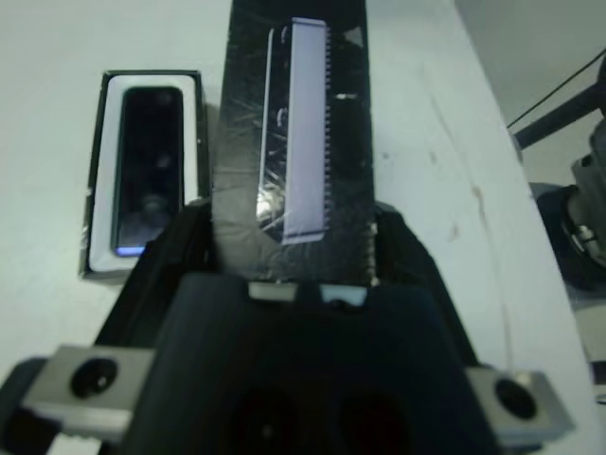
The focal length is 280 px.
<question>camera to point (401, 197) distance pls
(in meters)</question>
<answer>0.183</answer>
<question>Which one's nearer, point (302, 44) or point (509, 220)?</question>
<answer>point (302, 44)</answer>
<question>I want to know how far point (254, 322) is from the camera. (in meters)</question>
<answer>0.051</answer>
